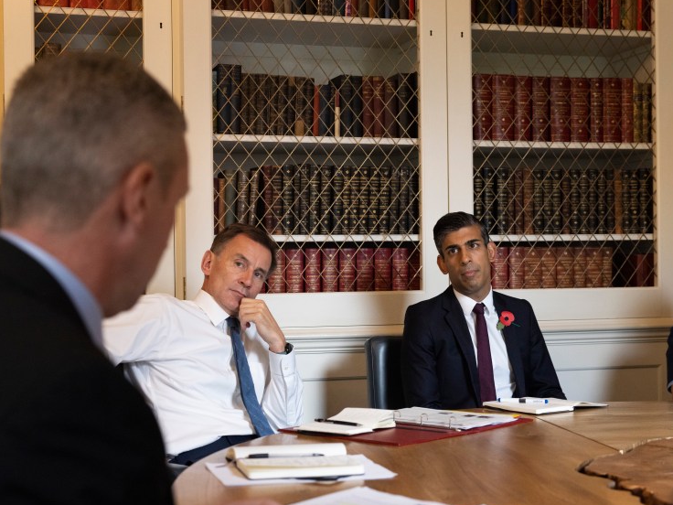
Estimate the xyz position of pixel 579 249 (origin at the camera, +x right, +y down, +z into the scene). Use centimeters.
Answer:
(98, -1, 360)

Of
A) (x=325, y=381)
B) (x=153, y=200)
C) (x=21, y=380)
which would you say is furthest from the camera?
(x=325, y=381)

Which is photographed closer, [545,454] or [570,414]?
[545,454]

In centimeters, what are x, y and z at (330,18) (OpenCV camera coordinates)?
(-2, -87, 332)

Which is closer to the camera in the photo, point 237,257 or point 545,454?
point 545,454

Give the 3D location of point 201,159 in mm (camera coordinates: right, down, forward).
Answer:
(-478, -329, 3161)

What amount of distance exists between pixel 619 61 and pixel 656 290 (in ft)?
3.17

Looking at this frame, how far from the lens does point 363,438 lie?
2.07 metres

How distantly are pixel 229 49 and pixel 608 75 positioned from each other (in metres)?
1.59

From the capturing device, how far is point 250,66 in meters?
3.41

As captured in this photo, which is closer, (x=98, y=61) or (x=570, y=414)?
(x=98, y=61)

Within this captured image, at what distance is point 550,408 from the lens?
2437 mm

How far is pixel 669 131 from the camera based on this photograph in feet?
11.7

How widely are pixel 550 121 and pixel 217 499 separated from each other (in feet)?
8.13

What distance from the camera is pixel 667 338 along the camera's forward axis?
356 centimetres

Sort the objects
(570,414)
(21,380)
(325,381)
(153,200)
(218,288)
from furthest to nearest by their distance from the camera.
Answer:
(325,381) > (218,288) > (570,414) > (153,200) > (21,380)

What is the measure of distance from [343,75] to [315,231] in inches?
23.6

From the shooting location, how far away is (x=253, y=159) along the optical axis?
3.40 metres

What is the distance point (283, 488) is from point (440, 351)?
5.24 feet

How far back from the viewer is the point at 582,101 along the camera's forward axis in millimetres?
3589

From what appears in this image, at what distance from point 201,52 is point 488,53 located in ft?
3.95

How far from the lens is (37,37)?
315 cm

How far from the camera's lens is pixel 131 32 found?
3.30 metres
